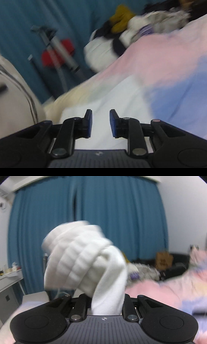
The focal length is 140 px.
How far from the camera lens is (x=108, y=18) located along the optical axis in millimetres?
1366

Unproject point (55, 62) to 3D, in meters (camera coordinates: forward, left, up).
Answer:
(1.457, 0.541, 0.244)

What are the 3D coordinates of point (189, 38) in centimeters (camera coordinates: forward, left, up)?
(39.3, -30.6, 16.1)

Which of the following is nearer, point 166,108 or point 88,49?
point 166,108

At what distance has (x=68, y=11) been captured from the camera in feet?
4.394

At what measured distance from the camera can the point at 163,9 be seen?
106.0cm

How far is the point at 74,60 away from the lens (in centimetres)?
161.2

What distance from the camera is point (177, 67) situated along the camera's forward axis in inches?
13.51

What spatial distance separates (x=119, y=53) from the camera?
96.2 cm

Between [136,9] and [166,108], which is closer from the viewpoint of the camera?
[166,108]

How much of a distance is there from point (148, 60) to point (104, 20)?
3.783ft

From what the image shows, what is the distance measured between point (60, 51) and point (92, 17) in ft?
1.666

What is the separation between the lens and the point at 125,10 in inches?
42.41

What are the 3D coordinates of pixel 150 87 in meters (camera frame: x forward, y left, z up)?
(0.350, -0.125, -0.009)

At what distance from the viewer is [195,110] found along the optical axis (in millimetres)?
237

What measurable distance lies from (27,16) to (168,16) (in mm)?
1556

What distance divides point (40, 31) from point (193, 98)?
138.4 cm

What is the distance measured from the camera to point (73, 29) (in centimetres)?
144.1

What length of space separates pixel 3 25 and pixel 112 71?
181.4 centimetres

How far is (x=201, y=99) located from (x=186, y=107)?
4.0 centimetres

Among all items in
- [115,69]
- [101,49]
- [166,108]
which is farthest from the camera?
[101,49]

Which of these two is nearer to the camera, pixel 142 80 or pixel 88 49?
pixel 142 80

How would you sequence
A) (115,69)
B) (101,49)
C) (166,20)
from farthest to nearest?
1. (101,49)
2. (166,20)
3. (115,69)
